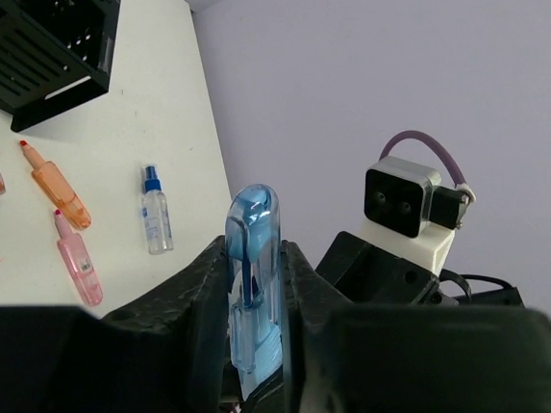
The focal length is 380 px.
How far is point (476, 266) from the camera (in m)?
0.69
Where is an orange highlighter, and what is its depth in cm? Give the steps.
Pixel: (57, 185)
Edges: (21, 140), (86, 228)
Size in pixels = sqrt((86 - 21)**2 + (228 - 140)**2) = 109 px
Physical size ~ 11.4 cm
Depth = focal length * physical size / size in pixels = 380 * 11.4 / 109 = 39.7 cm
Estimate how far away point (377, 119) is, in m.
0.76
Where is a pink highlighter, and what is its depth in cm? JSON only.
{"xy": [78, 260], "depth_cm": 41.4}
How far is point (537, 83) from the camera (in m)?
0.66
